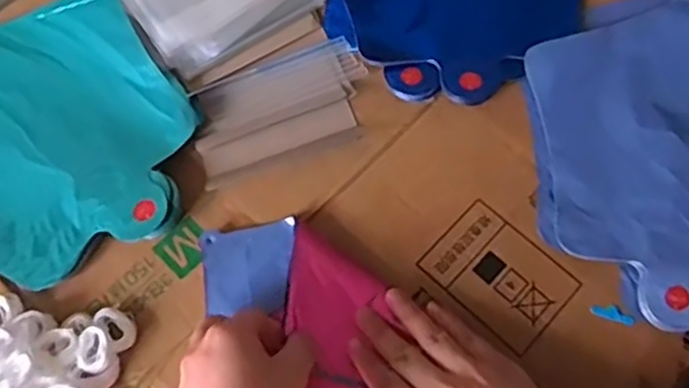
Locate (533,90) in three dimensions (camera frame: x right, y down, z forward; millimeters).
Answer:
(142, -78, 527)

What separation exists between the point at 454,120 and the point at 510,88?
0.05 meters

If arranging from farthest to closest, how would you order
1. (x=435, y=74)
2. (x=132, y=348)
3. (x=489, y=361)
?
(x=435, y=74) > (x=132, y=348) > (x=489, y=361)

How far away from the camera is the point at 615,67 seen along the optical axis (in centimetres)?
52.8

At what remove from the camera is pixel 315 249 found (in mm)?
489

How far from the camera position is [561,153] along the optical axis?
506 millimetres

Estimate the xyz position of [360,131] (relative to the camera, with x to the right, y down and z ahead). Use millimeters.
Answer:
(13, -46, 533)

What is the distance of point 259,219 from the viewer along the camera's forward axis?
510 millimetres

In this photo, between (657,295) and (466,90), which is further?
(466,90)

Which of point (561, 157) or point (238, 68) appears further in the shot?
point (238, 68)

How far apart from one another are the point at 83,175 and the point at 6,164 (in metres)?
0.06

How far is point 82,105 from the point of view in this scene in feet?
1.85

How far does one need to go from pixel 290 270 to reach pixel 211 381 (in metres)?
0.11

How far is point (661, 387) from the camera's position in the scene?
45.1 cm

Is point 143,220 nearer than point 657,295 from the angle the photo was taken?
No

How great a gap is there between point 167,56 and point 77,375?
230 mm

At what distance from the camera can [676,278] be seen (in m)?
0.46

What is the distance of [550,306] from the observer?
474 mm

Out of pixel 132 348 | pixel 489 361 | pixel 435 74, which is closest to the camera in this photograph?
pixel 489 361

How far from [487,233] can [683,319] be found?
0.14 metres

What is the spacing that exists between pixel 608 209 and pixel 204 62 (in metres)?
0.32

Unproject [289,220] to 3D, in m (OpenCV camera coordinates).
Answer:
(-0.037, 0.017, 0.504)

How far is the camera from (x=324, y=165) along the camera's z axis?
0.53 metres
